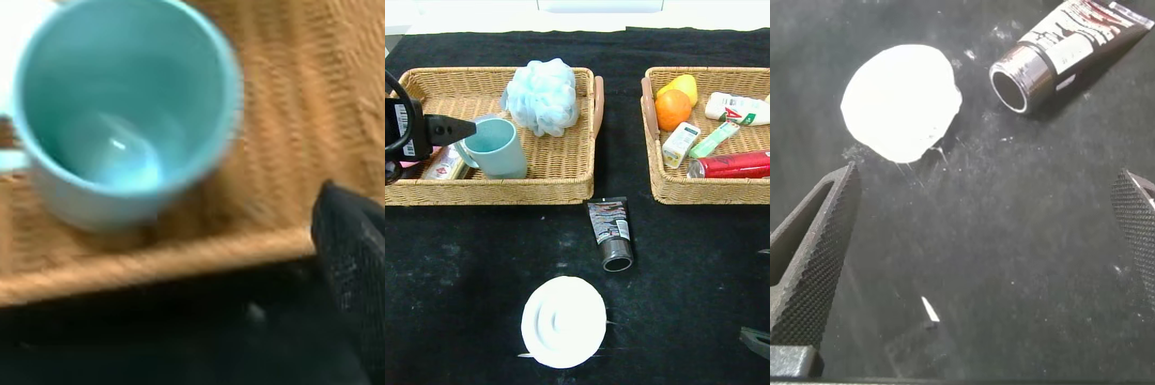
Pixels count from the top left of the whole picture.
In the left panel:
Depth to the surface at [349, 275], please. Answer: roughly 4.6 inches
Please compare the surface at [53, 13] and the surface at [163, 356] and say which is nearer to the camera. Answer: the surface at [53, 13]
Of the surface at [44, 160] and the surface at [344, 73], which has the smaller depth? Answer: the surface at [44, 160]
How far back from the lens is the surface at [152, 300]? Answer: roughly 11.6 inches
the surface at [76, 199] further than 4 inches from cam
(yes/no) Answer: yes
